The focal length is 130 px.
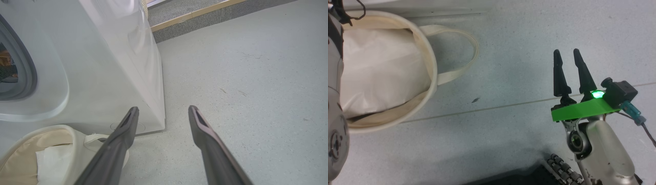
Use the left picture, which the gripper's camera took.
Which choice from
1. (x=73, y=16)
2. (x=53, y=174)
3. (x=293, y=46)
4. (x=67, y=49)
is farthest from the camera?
(x=293, y=46)

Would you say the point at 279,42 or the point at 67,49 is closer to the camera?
the point at 67,49

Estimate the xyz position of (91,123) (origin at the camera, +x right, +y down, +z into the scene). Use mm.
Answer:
(-216, 95, 384)

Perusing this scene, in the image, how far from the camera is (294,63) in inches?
19.16

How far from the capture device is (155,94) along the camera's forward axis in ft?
1.377

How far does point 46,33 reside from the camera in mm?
172

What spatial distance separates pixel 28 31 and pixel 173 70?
562 millimetres

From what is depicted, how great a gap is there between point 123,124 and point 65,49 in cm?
18.6

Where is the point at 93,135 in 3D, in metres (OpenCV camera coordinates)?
(-0.187, 0.116, 0.338)

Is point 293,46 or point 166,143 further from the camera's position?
point 293,46

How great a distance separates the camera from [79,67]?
0.726 ft

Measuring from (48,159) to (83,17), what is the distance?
48.9 centimetres

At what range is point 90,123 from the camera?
0.381 m

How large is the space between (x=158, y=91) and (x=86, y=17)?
334 millimetres

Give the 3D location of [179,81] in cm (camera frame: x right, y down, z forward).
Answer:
(8.1, -5.4, 61.4)

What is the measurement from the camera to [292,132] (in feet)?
1.162

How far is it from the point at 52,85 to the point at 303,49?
2.959 feet

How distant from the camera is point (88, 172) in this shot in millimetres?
57

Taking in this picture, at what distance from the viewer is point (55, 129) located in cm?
36.4

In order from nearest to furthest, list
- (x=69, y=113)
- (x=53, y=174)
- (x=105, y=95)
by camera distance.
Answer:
(x=105, y=95) → (x=69, y=113) → (x=53, y=174)

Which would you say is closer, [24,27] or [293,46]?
[24,27]

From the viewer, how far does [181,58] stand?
2.356 feet

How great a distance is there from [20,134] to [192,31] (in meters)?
1.003
